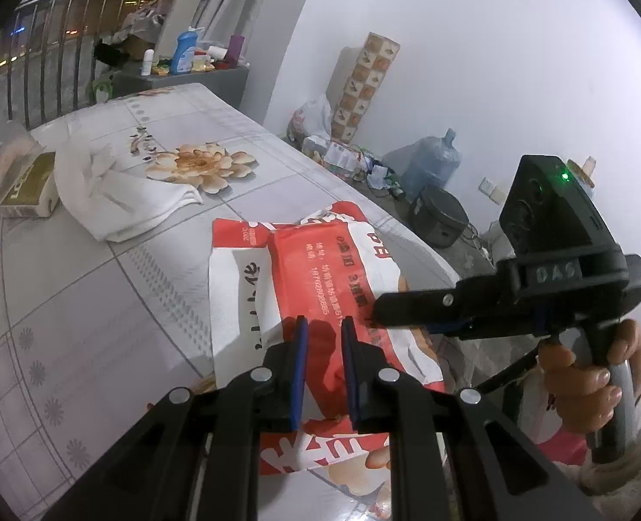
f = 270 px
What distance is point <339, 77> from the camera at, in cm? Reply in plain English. Point <339, 77> has a depth from the camera of 139.5 cm.
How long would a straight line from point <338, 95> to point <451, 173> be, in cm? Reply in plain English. From point <338, 95> to point <451, 173> it is 84.6 cm.
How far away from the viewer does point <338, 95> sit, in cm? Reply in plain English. From the lens, point <338, 95> is about 145.7 cm away.
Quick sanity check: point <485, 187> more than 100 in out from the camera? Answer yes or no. No
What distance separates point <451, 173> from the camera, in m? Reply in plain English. The camera is separated from point <451, 173> by 1.307 m.
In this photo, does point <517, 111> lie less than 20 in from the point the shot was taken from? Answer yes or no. No
